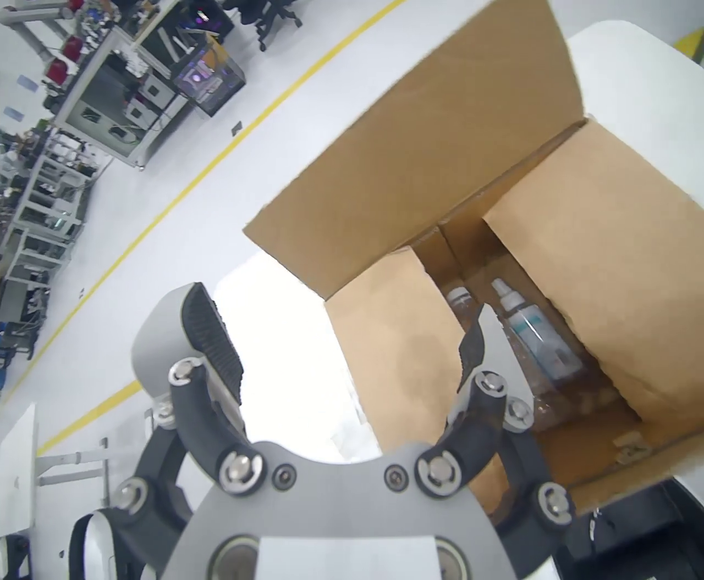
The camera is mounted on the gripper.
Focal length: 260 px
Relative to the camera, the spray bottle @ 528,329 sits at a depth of 0.32 metres.
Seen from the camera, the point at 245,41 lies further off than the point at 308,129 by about 0.85 metres.
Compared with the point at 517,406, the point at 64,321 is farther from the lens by 2.90 metres.
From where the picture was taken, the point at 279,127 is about 1.82 metres away.
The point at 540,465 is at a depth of 0.07 metres.
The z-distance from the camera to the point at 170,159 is 2.59 metres.
